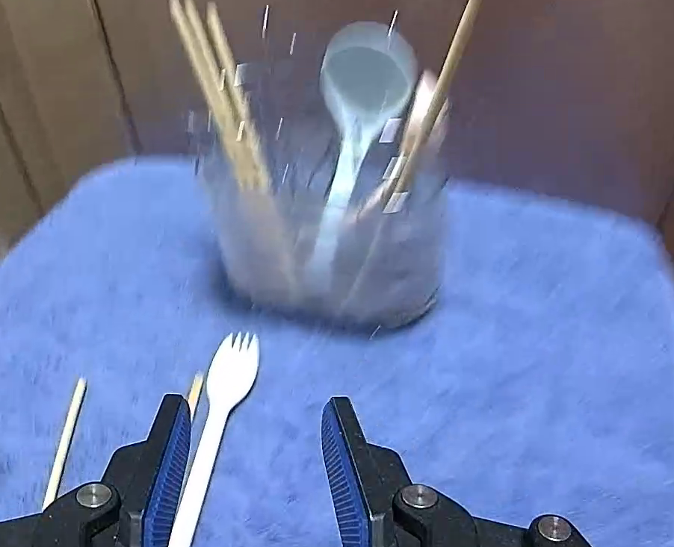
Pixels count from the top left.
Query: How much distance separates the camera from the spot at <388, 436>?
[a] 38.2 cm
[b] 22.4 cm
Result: b
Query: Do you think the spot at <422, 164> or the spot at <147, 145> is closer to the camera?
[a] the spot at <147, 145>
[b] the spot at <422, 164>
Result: b
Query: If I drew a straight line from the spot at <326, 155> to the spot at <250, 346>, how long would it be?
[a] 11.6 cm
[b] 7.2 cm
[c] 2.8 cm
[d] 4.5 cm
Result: a
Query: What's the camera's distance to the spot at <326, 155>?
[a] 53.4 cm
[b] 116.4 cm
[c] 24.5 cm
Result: c
